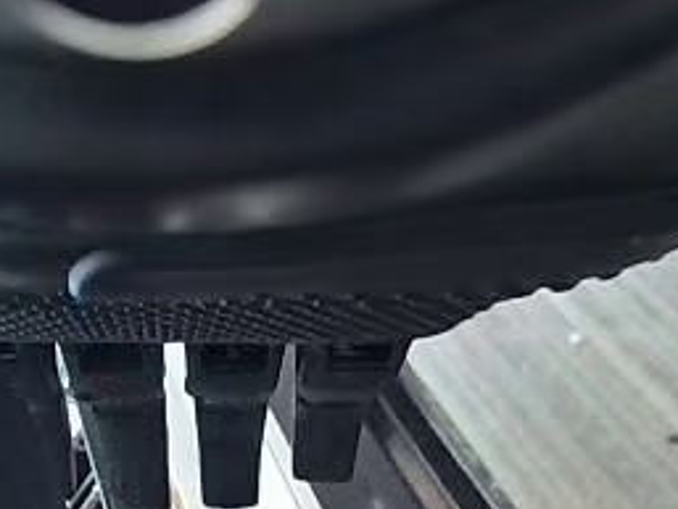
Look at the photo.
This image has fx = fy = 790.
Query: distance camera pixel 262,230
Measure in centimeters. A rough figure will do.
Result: 6 centimeters
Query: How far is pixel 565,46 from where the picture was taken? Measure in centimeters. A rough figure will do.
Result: 6 centimeters
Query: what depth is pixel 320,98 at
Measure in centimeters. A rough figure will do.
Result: 6 centimeters
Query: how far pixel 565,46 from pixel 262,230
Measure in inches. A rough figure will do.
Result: 1 inch
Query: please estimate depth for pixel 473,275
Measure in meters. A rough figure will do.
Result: 0.07 meters
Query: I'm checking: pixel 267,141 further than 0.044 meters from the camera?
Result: yes
